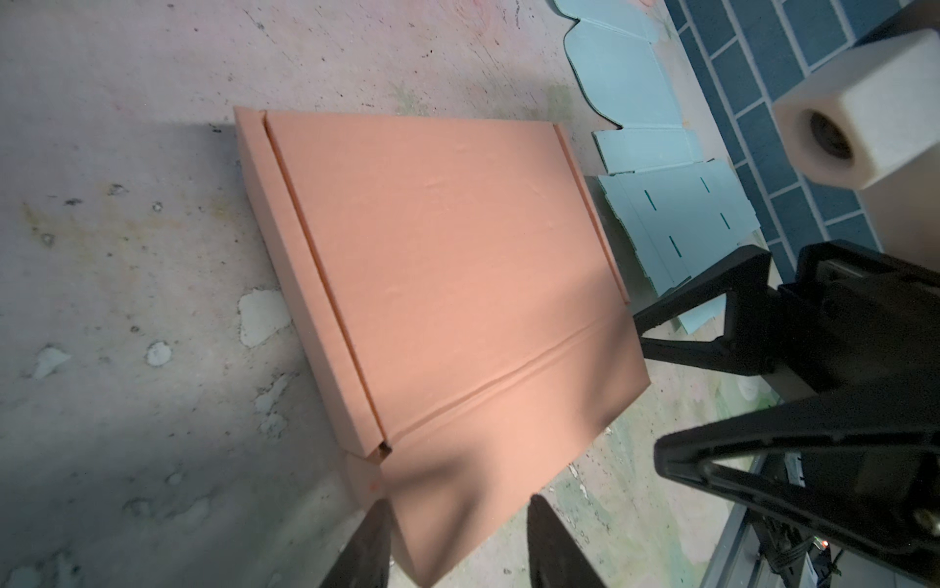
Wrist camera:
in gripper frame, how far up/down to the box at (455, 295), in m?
up 0.04
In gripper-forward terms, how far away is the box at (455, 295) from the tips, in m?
0.05
